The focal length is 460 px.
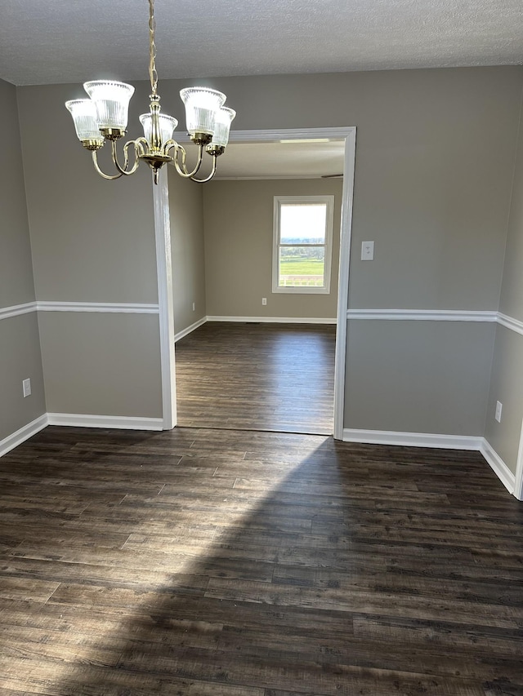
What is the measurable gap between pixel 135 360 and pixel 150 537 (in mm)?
1525

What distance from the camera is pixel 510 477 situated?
2.70 m

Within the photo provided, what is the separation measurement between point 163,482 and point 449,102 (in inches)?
114

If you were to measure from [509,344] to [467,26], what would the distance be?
1721 millimetres

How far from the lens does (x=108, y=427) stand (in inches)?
141

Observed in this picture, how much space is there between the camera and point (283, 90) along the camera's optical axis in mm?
2961

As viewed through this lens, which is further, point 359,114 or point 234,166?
point 234,166

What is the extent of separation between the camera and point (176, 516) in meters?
2.42

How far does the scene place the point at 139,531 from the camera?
2.30 meters

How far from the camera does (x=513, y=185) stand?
284 centimetres

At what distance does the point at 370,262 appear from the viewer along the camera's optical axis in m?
3.09

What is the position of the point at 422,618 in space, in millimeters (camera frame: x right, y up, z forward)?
(616, -1035, 1773)

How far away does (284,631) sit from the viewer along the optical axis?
1.71 m

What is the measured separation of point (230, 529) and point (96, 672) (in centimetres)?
88

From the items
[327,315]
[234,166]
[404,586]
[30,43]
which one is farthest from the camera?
[327,315]

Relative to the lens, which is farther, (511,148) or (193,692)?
(511,148)

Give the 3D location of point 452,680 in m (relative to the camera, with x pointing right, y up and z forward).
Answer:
(0.63, -1.09, 1.53)

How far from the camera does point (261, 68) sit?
9.24 ft

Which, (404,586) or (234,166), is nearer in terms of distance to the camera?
(404,586)

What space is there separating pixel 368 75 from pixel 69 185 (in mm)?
2115

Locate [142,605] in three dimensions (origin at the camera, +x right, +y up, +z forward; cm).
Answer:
(-47, -102, 183)

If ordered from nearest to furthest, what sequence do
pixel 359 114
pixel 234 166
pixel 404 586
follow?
1. pixel 404 586
2. pixel 359 114
3. pixel 234 166

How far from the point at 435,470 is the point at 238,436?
4.50 ft
